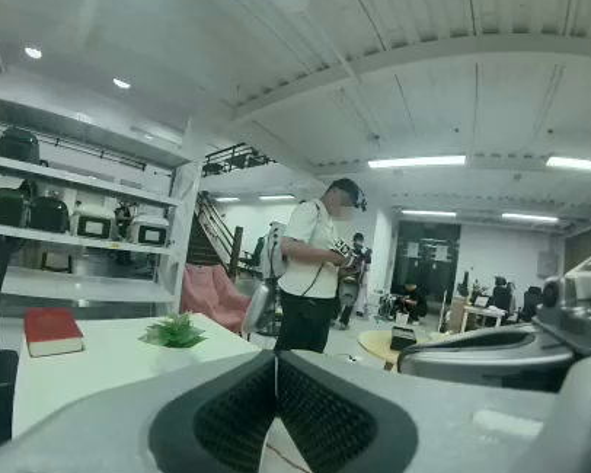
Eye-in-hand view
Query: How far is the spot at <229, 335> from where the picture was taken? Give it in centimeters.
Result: 91.0 centimeters, roughly.
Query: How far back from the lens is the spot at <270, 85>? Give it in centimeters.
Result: 219.5 centimeters.
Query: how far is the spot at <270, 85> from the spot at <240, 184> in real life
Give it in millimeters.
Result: roughly 3834 millimeters
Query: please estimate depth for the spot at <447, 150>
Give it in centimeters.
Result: Approximately 276.7 centimeters.
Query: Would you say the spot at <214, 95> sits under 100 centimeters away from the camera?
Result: no
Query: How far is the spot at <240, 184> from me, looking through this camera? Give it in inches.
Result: Somewhere near 229.2 inches.
